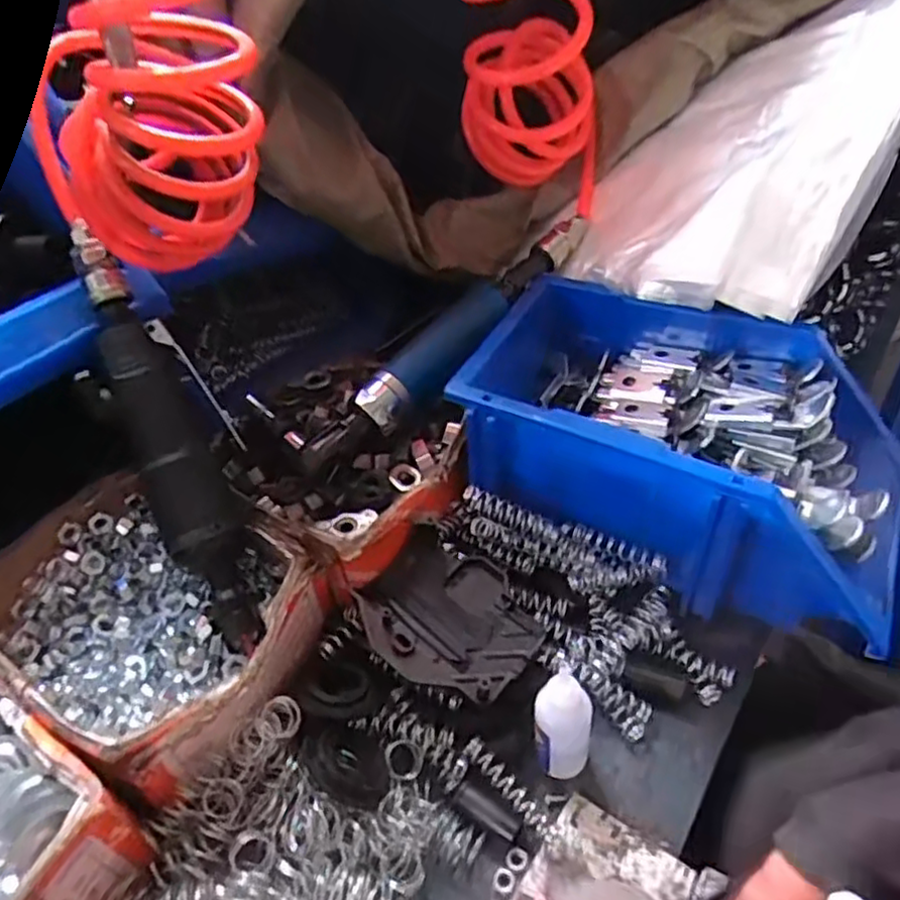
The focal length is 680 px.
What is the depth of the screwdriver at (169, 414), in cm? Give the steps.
Edges: (79, 219), (250, 649)
Real size across the line of sight ≈ 25.1 cm
Size in the image = sqrt((250 - 79)^2 + (649 - 219)^2) = 463 px
Depth = focal length * real size / size in the image = 680 * 25.1 / 463 = 36.9 cm
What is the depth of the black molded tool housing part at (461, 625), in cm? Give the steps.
Edges: (389, 564), (515, 679)
Real size across the line of sight ≈ 9.1 cm
Size in the image = sqrt((515 - 389)^2 + (679 - 564)^2) = 171 px
Depth = focal length * real size / size in the image = 680 * 9.1 / 171 = 36.2 cm
